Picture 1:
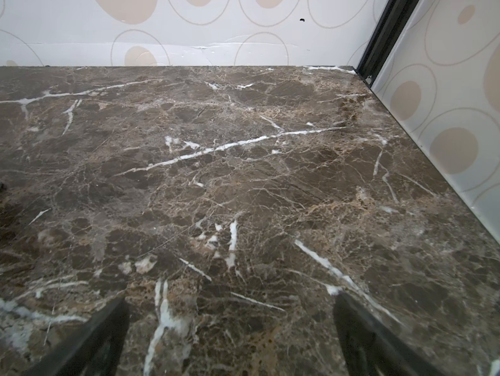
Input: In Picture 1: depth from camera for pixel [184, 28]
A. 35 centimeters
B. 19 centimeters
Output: A. 35 centimeters
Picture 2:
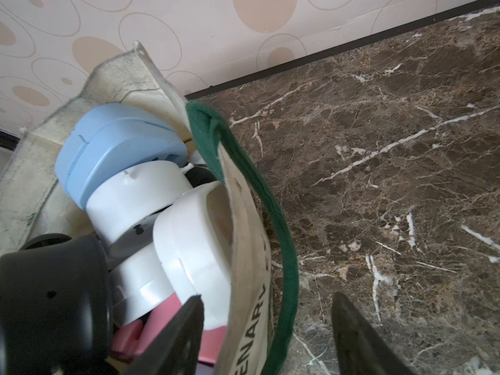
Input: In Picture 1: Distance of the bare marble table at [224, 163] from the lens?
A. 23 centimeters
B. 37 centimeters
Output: A. 23 centimeters
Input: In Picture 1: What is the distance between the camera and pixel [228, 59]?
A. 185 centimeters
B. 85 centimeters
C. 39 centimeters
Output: C. 39 centimeters
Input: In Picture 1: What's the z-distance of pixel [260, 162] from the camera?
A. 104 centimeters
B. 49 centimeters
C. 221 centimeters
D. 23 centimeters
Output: D. 23 centimeters
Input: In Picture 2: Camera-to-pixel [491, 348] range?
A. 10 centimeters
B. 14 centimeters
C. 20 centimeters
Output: C. 20 centimeters
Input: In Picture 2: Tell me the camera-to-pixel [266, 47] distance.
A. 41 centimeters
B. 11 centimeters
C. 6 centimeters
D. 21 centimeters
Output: A. 41 centimeters
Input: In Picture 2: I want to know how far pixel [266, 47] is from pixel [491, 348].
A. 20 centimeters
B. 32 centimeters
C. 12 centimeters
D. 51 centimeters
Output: D. 51 centimeters
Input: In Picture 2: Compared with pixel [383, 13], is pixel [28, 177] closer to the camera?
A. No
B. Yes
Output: B. Yes
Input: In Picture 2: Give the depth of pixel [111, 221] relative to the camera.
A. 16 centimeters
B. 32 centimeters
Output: A. 16 centimeters
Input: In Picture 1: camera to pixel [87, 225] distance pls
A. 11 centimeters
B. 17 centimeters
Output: B. 17 centimeters
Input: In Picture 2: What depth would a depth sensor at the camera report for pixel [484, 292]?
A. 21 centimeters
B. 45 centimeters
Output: A. 21 centimeters
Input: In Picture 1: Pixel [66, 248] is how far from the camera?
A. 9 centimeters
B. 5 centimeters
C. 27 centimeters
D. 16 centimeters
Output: D. 16 centimeters
